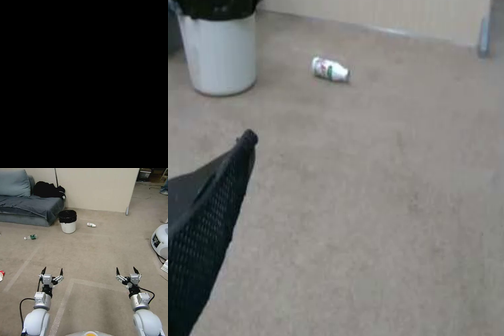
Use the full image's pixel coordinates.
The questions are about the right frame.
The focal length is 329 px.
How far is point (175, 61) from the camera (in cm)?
118.7
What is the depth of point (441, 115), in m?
1.042
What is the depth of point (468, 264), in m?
0.599
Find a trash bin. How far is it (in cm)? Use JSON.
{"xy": [218, 33], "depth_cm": 92.8}
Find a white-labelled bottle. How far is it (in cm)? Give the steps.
Position in the image: (329, 69)
Edges: (311, 65), (350, 75)
Size in pixels = √((350 − 311)² + (75 − 65)²) = 40 px
True size ≈ 14.4 cm
Depth = focal length × true size / size in pixels = 329 × 14.4 / 40 = 118.4 cm
